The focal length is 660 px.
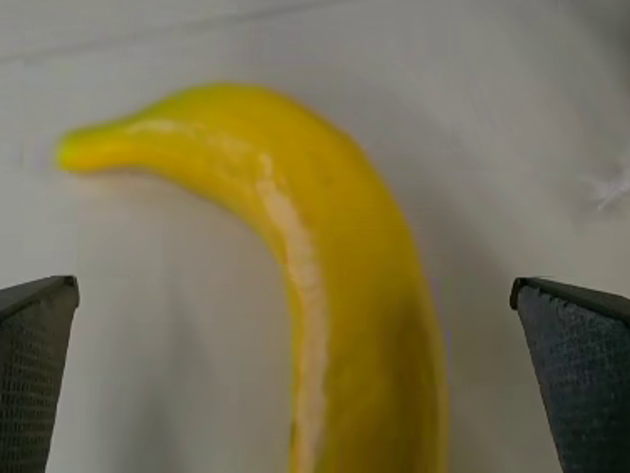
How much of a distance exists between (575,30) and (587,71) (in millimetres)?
17

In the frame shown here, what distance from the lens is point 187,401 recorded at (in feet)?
0.44

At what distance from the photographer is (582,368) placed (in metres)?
0.09

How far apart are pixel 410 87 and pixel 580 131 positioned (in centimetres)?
4.4

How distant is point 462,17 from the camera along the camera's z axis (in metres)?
0.20

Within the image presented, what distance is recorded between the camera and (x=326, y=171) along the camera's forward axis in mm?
136

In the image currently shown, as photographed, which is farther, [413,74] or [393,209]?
[413,74]

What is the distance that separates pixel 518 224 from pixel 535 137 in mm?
29

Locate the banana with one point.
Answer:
(346, 318)

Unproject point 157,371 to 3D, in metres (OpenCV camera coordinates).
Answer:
(-0.034, 0.029, 0.138)

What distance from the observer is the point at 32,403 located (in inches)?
3.09

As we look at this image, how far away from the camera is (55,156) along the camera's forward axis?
177mm

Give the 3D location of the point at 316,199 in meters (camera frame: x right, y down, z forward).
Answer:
(0.000, -0.007, 0.132)

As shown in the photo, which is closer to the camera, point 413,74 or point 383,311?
point 383,311

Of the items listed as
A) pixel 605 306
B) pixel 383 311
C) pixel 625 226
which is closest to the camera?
pixel 605 306

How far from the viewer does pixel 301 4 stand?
0.693ft

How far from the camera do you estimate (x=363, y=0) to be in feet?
0.69
